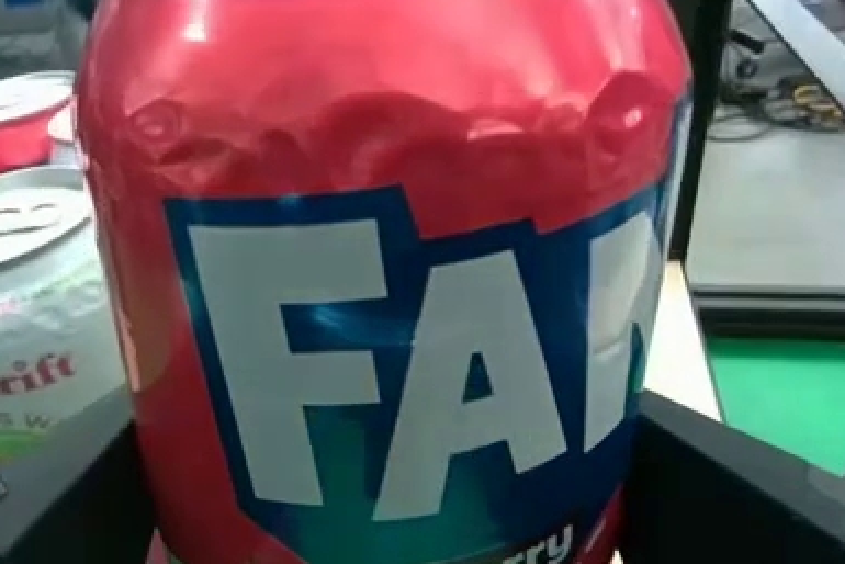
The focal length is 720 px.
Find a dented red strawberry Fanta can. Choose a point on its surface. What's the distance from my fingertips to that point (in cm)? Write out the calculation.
Where the fingertips would meet: at (395, 414), depth ≈ 10.9 cm
Dented red strawberry Fanta can: at (374, 319), depth ≈ 6.0 cm
Ahead = object depth − fingertip depth = 6.0 − 10.9 = -4.9 cm
Right of the fingertips ≈ -0.7 cm
Down from the fingertips ≈ -1.6 cm
Total distance = √(ahead² + right² + down²) = √((-4.9)² + (-0.7)² + (-1.6)²) = 5.2 cm
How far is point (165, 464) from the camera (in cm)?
7.7
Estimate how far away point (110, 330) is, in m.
0.182
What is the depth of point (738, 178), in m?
2.078
